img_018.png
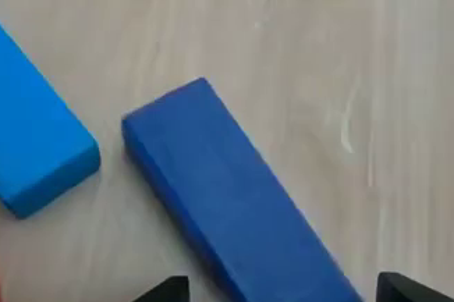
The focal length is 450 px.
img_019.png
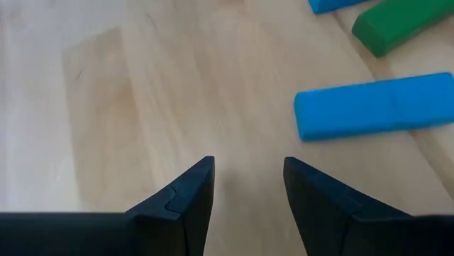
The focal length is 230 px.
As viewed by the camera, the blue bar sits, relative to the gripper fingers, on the right.
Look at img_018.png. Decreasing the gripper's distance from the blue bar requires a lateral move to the left.
